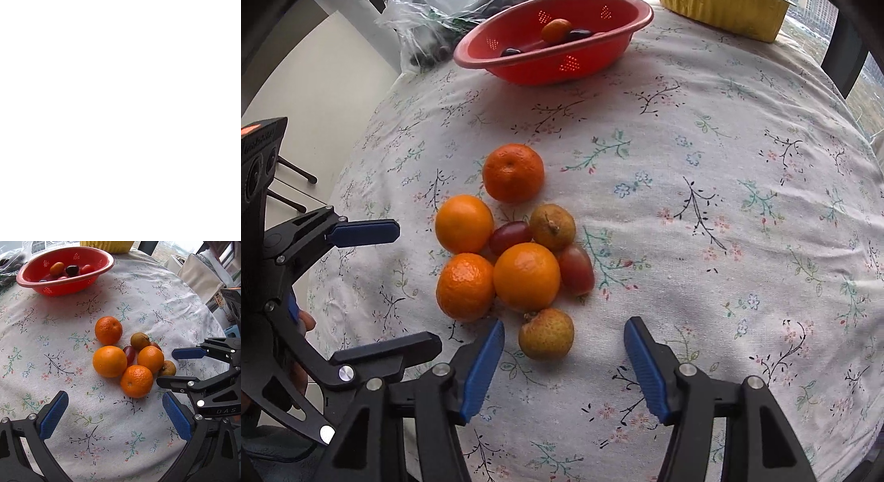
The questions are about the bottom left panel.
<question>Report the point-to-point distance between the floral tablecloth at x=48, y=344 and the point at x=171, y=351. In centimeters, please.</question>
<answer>20.0</answer>
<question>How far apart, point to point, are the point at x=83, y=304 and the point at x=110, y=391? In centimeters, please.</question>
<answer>15.1</answer>
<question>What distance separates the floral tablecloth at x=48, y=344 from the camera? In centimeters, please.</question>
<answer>13.9</answer>
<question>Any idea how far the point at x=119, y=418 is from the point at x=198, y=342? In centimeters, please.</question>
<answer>23.7</answer>
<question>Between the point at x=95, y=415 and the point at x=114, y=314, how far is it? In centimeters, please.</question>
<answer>15.6</answer>
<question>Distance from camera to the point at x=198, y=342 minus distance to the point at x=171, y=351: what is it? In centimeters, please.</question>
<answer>3.5</answer>
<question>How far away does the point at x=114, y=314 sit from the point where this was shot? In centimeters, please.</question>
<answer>18.0</answer>
